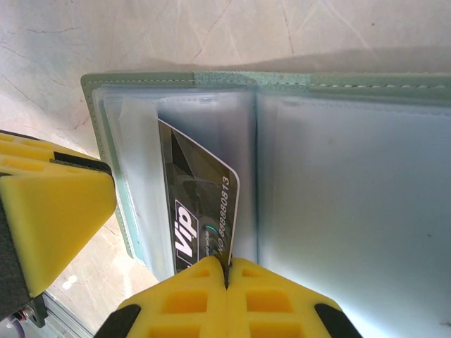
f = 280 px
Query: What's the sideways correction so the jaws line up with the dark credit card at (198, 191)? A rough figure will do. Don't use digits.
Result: Ten millimetres to the left.
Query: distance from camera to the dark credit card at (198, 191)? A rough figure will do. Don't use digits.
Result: Ninety-three millimetres.
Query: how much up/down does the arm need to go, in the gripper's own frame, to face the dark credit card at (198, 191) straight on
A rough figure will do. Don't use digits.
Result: Twenty-five millimetres up.
